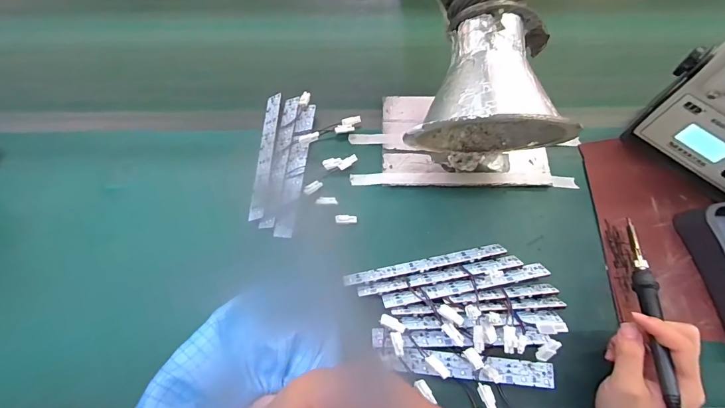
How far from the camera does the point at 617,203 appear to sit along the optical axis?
0.479 m

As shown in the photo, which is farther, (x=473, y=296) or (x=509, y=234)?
(x=509, y=234)

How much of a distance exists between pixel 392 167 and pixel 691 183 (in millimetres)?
384

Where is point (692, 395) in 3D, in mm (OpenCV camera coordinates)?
(287, 167, 323)

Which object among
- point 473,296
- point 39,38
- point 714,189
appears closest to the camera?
point 473,296

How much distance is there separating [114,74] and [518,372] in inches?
27.35

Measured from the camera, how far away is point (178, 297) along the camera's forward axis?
464 millimetres

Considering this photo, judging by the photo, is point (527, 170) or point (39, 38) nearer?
point (527, 170)

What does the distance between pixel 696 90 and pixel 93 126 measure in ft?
2.514

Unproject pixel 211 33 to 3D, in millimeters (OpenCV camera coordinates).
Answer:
(-245, -277, 603)

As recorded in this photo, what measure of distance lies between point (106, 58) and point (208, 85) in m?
0.173

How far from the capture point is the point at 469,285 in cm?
42.6

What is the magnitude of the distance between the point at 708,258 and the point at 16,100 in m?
0.946

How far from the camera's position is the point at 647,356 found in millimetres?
344

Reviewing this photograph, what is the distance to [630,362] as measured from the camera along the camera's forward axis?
1.120 feet

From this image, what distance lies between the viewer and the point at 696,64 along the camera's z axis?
41.7 centimetres

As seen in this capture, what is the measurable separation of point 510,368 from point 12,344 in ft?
1.798

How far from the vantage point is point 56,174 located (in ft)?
1.641

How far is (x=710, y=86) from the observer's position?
393 mm

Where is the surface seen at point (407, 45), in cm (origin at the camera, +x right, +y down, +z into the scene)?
(7.2, -25.6, 59.9)

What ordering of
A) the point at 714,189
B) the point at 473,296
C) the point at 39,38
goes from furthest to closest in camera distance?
the point at 39,38
the point at 714,189
the point at 473,296

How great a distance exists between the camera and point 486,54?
0.366 metres

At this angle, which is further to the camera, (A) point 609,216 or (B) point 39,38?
(B) point 39,38
